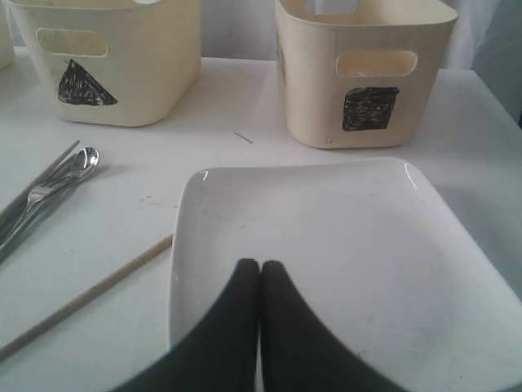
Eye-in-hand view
What direction, left or right, puts the gripper in line with the plate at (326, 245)?

Right.

How much up-down offset separates the triangle bin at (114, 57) from the TCP's approach line in the tool frame, in mm?

Up: 41 mm.

My fingers need to get to the chopstick. Left or right, up or down, forward or back, by how much each, in mm?

Left: 127 mm, down: 117 mm, forward: 158 mm.

The gripper needs to line up with the cutlery; what side-to-side move does that take, in mm?

Left: 205 mm.

Looking down from my wrist, is the triangle bin off to my left?

Yes.

depth of the triangle bin
[mm]

456 mm.

